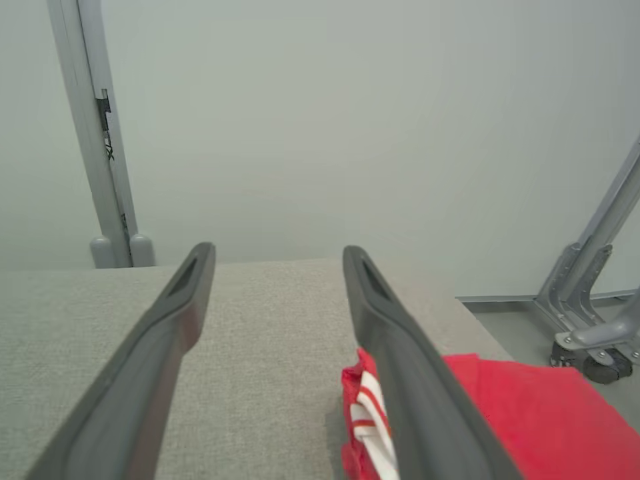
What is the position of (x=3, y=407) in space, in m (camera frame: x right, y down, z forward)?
(-0.203, 0.108, 0.181)

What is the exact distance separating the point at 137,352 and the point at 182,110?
52.7 centimetres

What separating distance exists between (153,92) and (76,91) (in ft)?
0.368

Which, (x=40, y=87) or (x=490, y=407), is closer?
(x=490, y=407)

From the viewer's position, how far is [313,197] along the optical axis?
627 millimetres

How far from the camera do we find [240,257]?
26.20 inches

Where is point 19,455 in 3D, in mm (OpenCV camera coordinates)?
(-171, 124, 161)

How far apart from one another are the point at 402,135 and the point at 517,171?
0.859ft

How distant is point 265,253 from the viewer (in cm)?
67.2

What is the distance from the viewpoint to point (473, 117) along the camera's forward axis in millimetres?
605

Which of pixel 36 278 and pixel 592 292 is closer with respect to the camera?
pixel 36 278

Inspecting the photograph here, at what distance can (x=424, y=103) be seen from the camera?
575mm

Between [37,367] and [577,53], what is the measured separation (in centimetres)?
85.0

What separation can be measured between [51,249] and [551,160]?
98.1 cm

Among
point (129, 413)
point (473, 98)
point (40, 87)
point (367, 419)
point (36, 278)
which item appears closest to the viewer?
point (129, 413)

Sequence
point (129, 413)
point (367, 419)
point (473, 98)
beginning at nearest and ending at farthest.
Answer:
point (129, 413) → point (367, 419) → point (473, 98)

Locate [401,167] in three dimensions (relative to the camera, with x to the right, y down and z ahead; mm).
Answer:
(149, -136, 628)

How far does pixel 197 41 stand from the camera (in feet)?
1.500

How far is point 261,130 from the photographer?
543 mm

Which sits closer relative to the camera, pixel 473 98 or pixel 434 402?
pixel 434 402

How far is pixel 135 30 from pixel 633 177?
3.232ft

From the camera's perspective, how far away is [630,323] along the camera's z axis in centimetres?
74.6

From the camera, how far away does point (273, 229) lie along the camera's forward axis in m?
0.646
